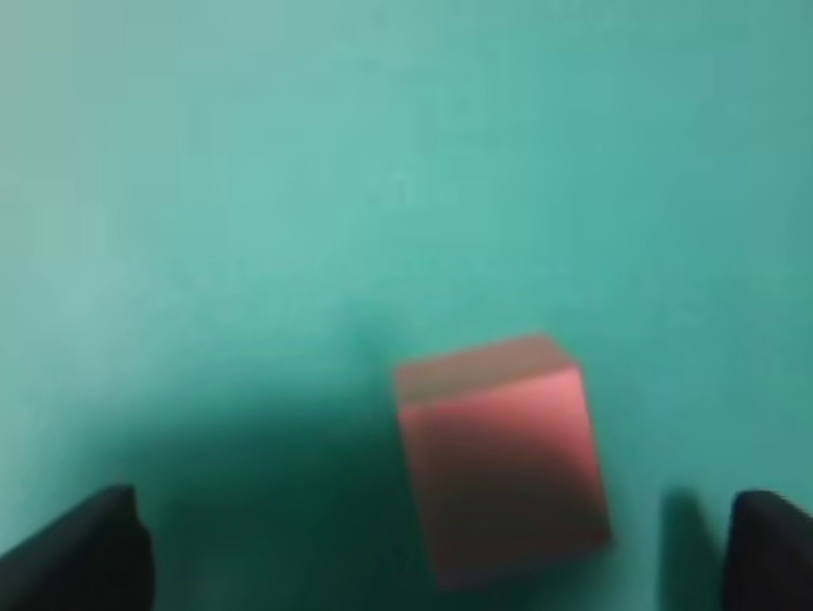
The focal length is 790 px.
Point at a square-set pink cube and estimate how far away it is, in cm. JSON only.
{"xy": [496, 423], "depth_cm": 12.6}
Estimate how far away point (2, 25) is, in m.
0.136
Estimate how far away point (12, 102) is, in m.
0.138
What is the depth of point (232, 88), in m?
0.140
